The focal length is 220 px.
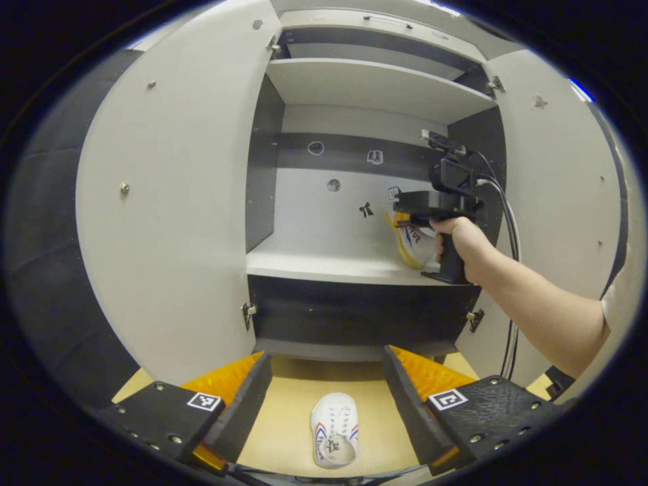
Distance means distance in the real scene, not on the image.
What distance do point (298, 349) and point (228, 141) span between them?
0.43 meters

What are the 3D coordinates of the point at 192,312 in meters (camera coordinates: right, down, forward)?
(-0.150, 0.089, 0.200)

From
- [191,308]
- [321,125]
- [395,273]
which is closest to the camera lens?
[191,308]

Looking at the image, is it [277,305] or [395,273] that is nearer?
[395,273]

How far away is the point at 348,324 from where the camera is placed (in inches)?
19.12

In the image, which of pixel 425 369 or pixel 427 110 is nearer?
pixel 425 369

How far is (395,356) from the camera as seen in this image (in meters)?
0.12

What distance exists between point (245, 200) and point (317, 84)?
0.32 metres

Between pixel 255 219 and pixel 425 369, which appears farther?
pixel 255 219

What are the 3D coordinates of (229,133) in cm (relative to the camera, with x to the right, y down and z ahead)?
(-12.1, -16.1, 22.4)

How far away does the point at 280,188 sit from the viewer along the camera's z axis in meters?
0.51

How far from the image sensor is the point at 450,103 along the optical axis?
12.00 inches

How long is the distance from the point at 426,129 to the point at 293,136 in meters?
0.34

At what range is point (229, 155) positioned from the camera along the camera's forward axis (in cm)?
23.9

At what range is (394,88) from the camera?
0.31 meters

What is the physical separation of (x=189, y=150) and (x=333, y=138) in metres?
0.38

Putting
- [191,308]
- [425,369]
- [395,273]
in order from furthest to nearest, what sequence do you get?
[395,273], [191,308], [425,369]

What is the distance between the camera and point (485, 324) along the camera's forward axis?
31.4 cm

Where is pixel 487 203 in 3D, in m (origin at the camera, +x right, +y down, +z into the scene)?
(0.328, -0.091, 0.333)

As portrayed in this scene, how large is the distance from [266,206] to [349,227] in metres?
0.21

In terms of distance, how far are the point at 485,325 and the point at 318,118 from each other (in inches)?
25.45

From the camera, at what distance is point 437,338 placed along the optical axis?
415mm

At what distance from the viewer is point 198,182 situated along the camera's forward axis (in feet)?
0.64
